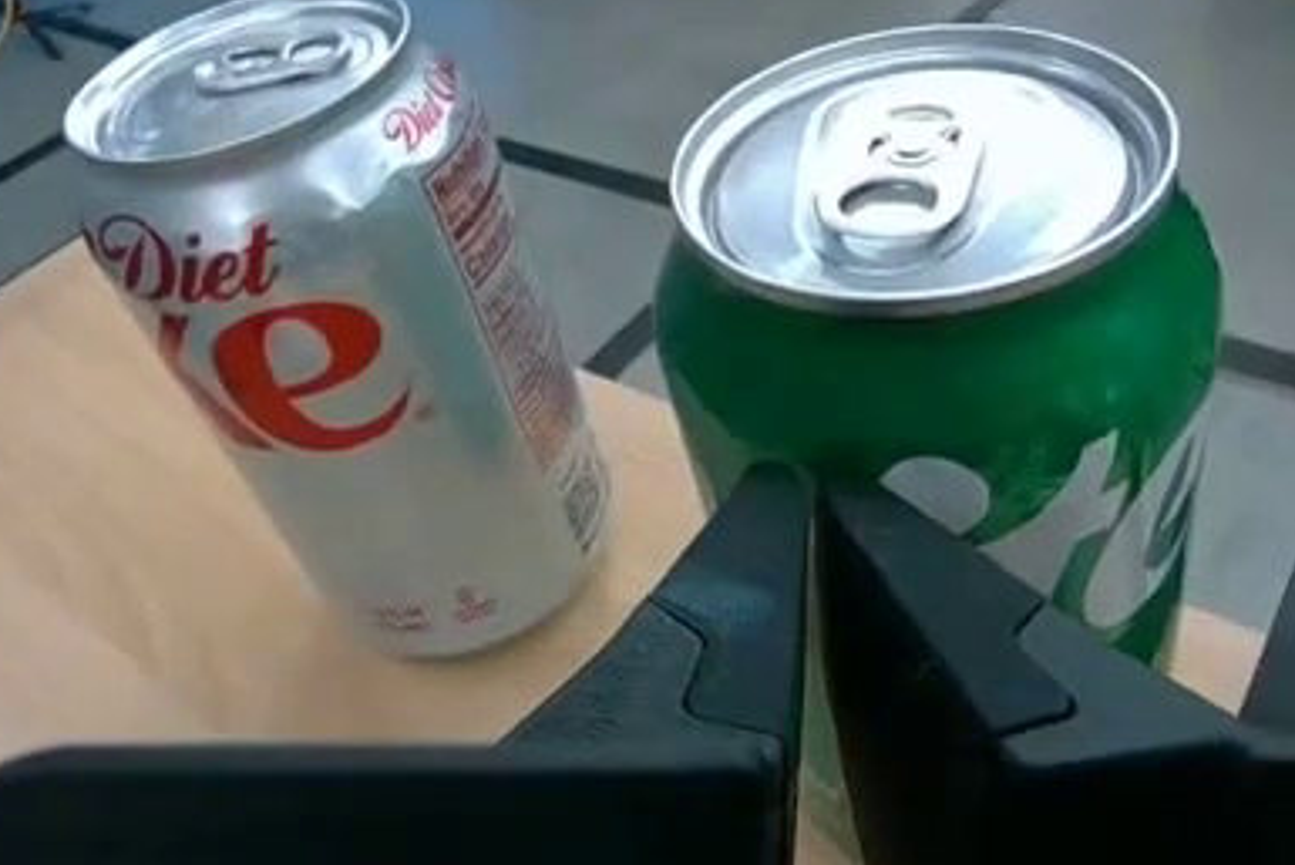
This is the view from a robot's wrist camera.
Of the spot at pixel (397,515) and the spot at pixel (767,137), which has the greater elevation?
It's the spot at pixel (767,137).
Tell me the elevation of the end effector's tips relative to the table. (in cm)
The tips are 10.3cm up.
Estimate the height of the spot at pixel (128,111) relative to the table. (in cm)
Its height is 12.2cm.
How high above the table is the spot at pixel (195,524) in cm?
It's 0.0cm up.
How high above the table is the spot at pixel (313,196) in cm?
It's 11.2cm up.
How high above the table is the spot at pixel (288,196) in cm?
Its height is 11.3cm.
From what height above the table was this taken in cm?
The camera is at 18.9cm.
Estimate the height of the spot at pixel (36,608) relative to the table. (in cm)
Its height is 0.0cm.
